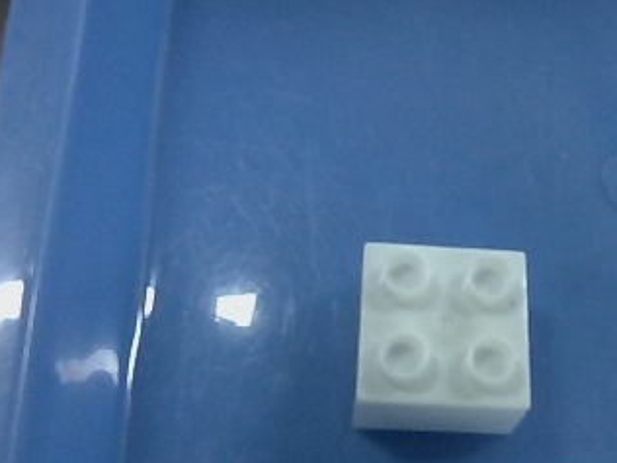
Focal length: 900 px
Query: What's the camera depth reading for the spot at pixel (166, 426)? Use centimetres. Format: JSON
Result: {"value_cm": 17.9}
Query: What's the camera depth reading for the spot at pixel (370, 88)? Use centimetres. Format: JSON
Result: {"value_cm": 21.3}
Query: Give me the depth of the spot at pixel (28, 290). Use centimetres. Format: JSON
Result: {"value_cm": 16.4}
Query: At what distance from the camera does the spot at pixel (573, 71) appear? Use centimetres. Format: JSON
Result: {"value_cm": 21.5}
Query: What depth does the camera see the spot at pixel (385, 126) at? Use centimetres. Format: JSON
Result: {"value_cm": 20.9}
